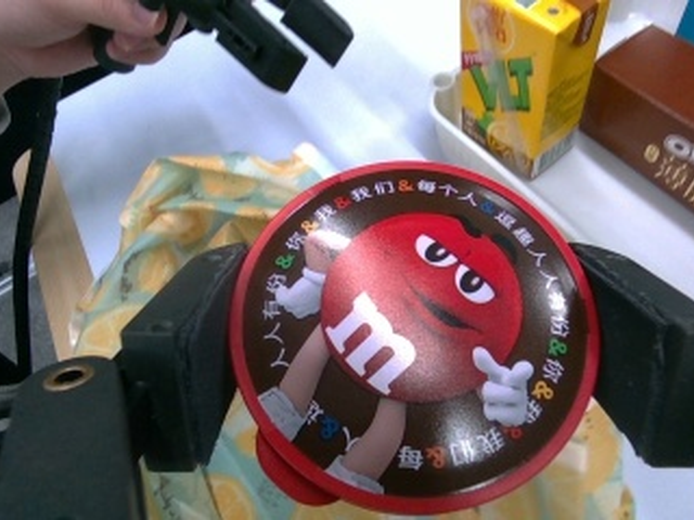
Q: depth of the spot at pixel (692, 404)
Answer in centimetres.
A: 6.7
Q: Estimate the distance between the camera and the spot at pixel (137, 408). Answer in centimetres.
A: 6.8
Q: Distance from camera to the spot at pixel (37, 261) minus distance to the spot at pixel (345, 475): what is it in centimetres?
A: 32.9
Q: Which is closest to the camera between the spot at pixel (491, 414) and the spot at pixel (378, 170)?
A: spot at pixel (491, 414)
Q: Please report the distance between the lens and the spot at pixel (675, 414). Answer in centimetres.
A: 6.8
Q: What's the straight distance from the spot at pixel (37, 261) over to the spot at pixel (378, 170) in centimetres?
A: 40.2
